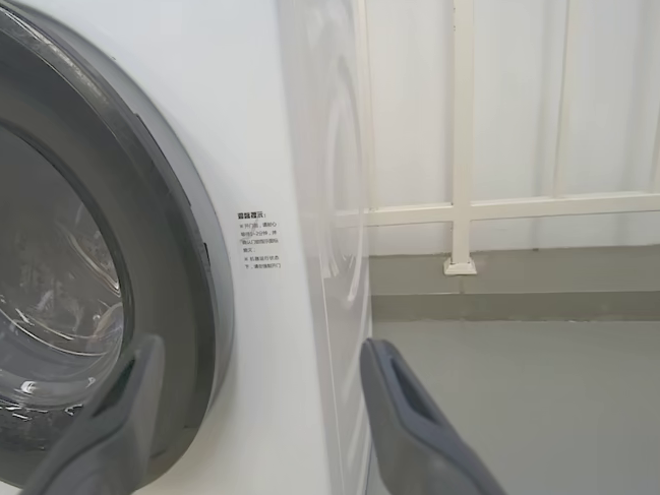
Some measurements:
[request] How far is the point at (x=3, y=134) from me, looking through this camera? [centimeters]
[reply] Depth: 42.1cm.
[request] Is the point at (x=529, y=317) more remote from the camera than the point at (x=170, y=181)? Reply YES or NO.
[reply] YES.
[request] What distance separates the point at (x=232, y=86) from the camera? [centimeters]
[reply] Its depth is about 33.3cm.
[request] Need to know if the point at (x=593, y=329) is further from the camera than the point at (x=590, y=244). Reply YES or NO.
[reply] NO.
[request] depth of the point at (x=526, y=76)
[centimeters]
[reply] The depth is 110.5cm.
